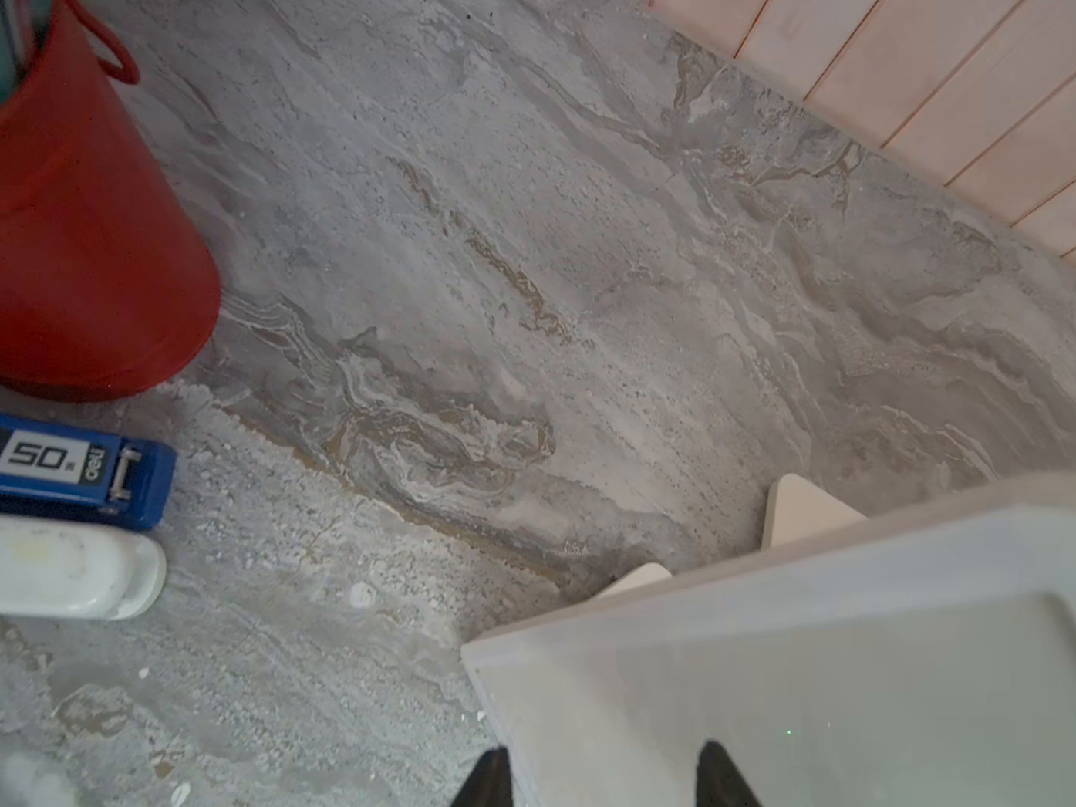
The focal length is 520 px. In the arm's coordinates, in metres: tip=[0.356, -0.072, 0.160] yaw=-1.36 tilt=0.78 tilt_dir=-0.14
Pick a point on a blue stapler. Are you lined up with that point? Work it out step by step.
Blue stapler: at (18, 460)
Where the gripper would land if it went straight down: (507, 690)
Offset right in the picture ≈ -0.156 m
Offset up in the picture ≈ 0.069 m
Picture right, in the arm's axes = (cos(yaw), sin(yaw)) = (cos(-1.36), sin(-1.36)) = (0.209, -0.978)
Picture up, in the arm's axes = (-sin(yaw), cos(yaw)) = (0.978, 0.209)
Move = offset right × picture right + offset up × picture up = -0.156 × (0.209, -0.978) + 0.069 × (0.978, 0.209) = (0.035, 0.167) m
New position = tip + move = (0.356, -0.072) + (0.035, 0.167) = (0.391, 0.095) m
Length of the move = √(0.035² + 0.167²) = 0.171 m
Lined up (within 0.02 m)? 0.171 ≥ 0.02, so no
